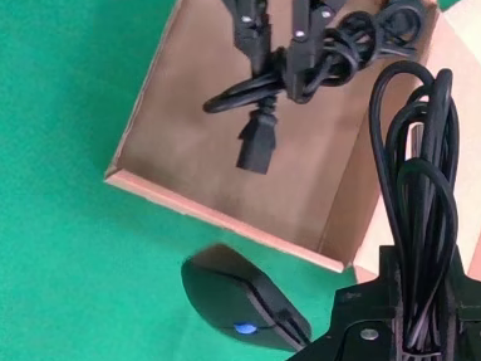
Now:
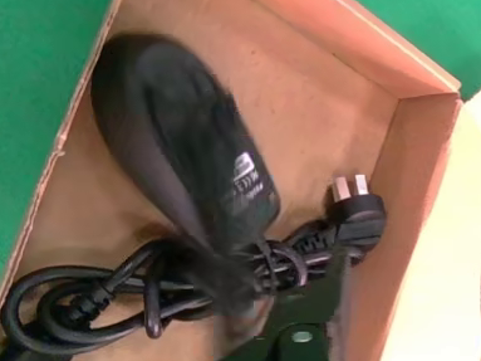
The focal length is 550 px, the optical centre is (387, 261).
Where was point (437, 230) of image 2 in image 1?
hidden
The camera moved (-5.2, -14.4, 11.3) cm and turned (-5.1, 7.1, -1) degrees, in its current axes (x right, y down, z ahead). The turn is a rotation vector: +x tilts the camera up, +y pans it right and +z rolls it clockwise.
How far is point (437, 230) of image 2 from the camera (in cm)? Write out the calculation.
In image 1: hidden, so can't triangulate
Depth by eye ≈ 38.7 cm
